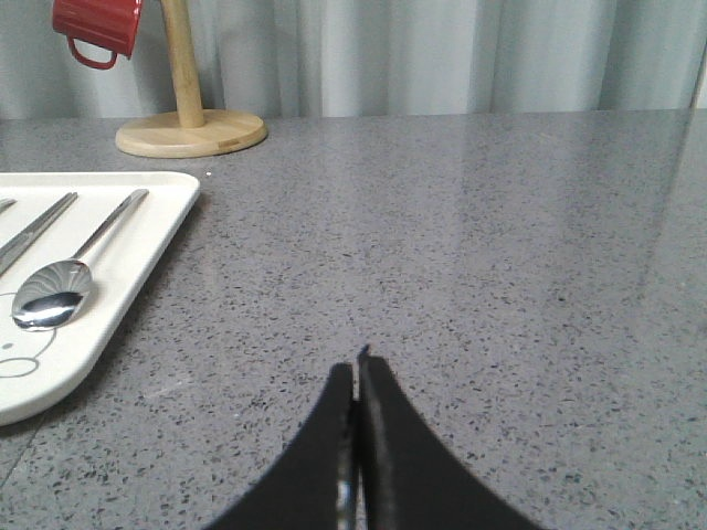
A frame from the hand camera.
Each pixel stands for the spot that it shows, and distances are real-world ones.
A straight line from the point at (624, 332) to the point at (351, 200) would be 8.6 in long.
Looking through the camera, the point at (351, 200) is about 16.5 in away.
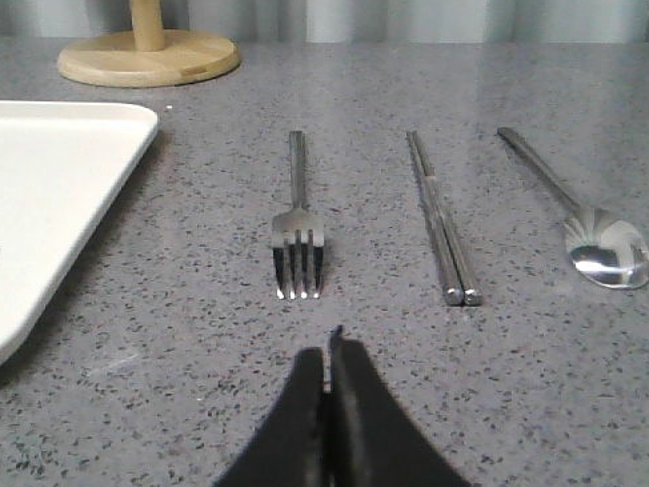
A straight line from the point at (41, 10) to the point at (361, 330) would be 21.9 in long.
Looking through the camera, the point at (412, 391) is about 8.8 in away.
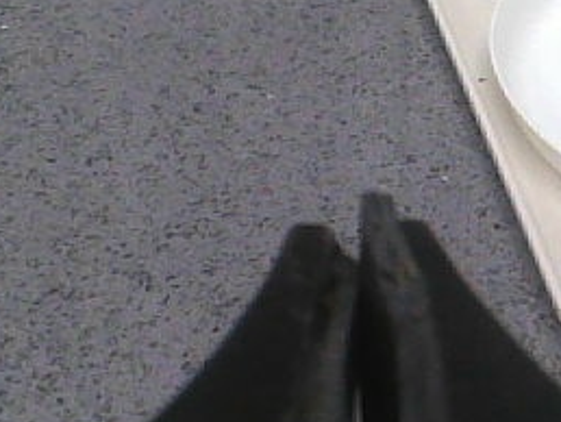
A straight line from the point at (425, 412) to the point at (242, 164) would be 12.0 in long.
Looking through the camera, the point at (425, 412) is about 3.3 in away.
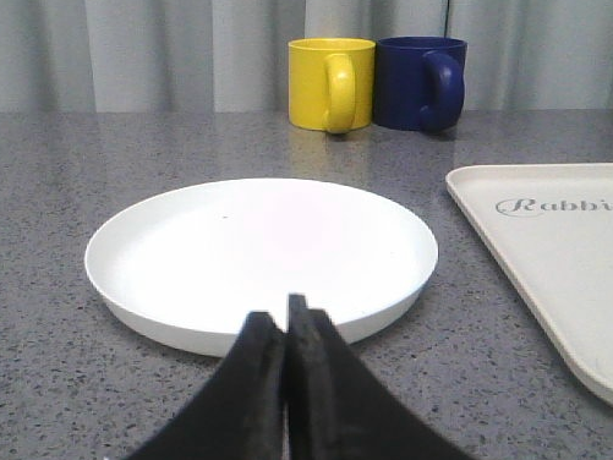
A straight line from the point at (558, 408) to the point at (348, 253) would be 5.9 in long.
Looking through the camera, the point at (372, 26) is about 26.5 in away.
